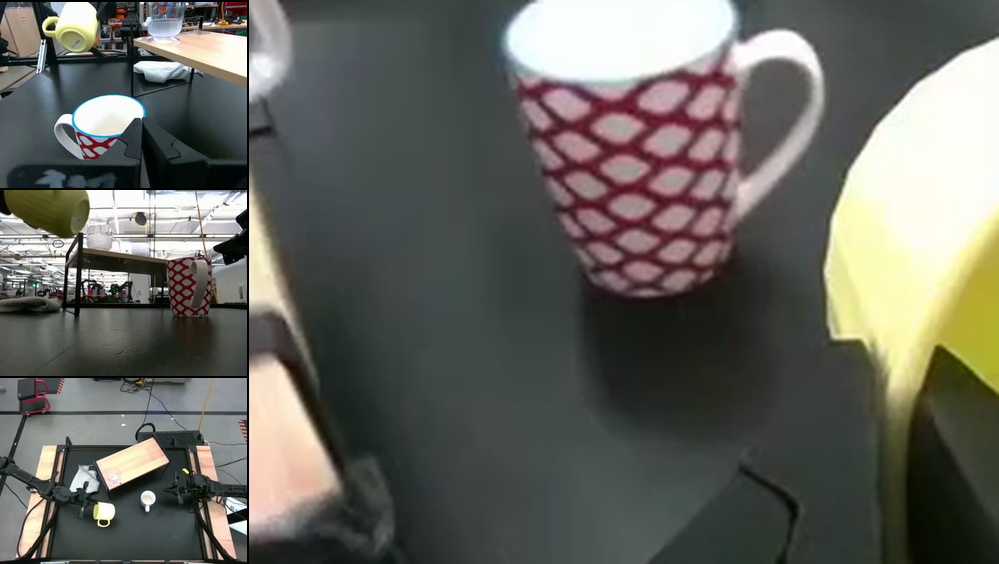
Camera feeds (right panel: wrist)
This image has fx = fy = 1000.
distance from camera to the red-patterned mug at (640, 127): 33.8 centimetres.
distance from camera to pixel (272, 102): 55.4 centimetres.
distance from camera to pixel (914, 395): 8.8 centimetres.
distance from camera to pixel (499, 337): 39.7 centimetres.
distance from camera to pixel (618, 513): 32.8 centimetres.
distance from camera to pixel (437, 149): 50.0 centimetres.
